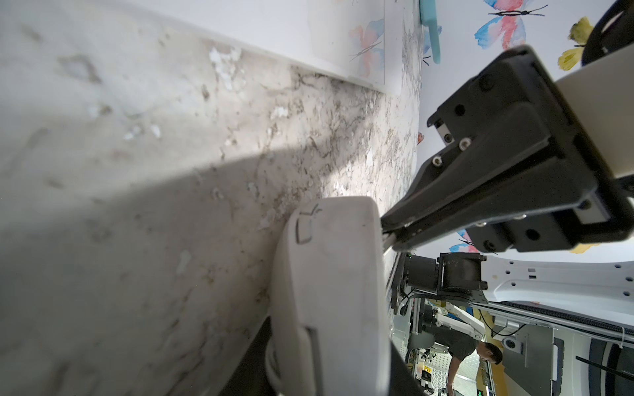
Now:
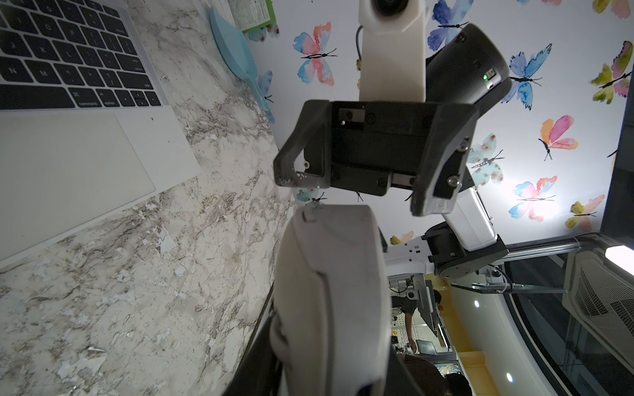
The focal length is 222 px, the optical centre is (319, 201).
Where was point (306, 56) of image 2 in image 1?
[497, 12]
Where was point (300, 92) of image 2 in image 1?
[469, 58]
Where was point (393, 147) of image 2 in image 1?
moved
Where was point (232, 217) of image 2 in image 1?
[393, 165]
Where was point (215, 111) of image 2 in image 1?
[407, 40]
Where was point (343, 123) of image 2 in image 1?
moved
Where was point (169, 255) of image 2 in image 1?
[368, 171]
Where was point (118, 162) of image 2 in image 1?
[377, 28]
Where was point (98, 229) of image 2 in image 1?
[351, 95]
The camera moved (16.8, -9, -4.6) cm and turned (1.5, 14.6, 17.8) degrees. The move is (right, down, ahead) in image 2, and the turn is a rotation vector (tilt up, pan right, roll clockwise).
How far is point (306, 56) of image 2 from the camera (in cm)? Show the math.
In image 1: (497, 12)
Lens distortion: small, but non-square pixels can throw off triangulation
Estimated depth ≈ 64.9 cm
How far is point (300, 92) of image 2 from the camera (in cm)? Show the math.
In image 1: (469, 58)
Lens distortion: small, but non-square pixels can throw off triangulation
Estimated depth ≈ 68.8 cm
